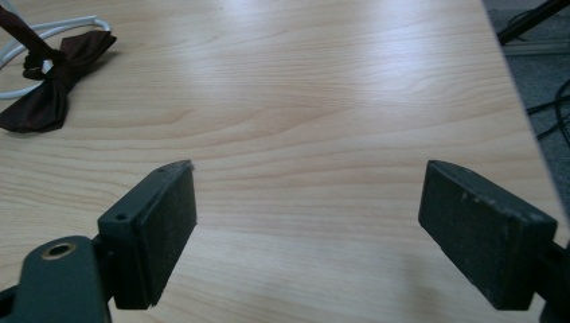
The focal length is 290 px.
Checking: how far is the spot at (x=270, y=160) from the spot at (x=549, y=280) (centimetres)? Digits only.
12.4
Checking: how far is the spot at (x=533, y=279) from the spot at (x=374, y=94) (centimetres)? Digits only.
13.4
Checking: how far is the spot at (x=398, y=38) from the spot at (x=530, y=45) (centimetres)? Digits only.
140.8
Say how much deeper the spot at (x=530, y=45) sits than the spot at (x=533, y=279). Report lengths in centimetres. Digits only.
112.9
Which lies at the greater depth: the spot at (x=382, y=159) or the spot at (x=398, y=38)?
spot at (x=398, y=38)
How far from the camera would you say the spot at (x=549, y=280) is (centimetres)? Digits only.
6.1
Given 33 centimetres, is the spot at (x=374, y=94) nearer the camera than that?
Yes.
